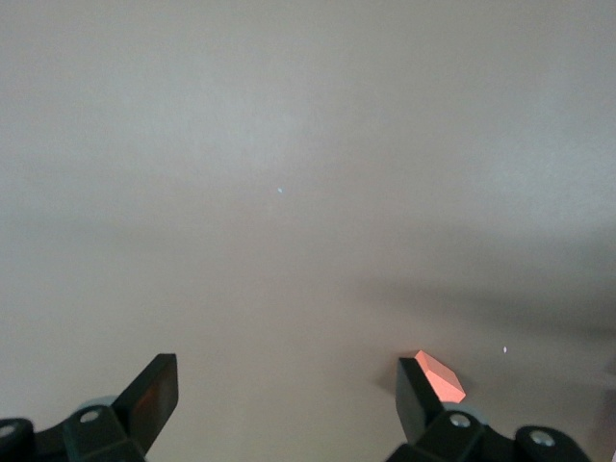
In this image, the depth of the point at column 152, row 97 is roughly 52.8 cm.
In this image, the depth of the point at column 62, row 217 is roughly 57.3 cm.
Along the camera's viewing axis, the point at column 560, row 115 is 47.9 cm out.
